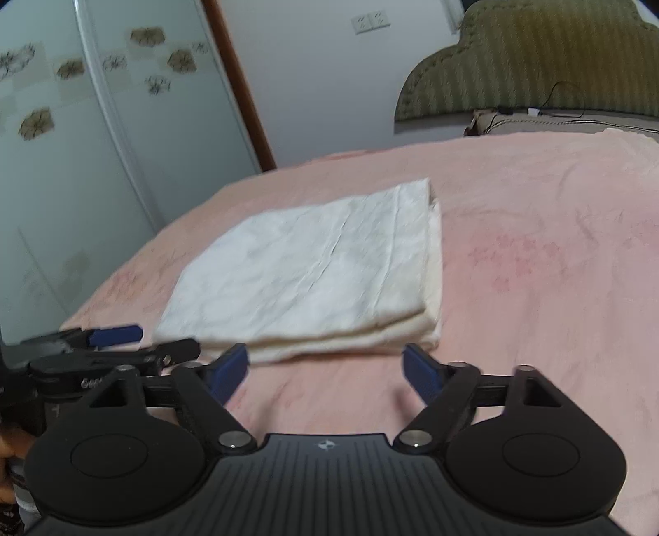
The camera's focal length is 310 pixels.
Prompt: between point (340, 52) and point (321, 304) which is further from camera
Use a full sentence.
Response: Comparing point (321, 304) and point (340, 52), the more distant object is point (340, 52).

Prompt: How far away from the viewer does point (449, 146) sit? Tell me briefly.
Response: Along the camera's viewing axis, point (449, 146) is 61.5 centimetres out.

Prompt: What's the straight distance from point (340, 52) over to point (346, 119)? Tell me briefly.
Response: The straight-line distance between point (340, 52) and point (346, 119) is 36.3 centimetres.

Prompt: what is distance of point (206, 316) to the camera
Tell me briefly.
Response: The scene depth at point (206, 316) is 26.5 centimetres.

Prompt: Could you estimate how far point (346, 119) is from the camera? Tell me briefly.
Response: In camera coordinates, point (346, 119) has a depth of 141.4 centimetres.

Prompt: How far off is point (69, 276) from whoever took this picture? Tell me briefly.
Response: The distance between the lens and point (69, 276) is 66.4 centimetres.

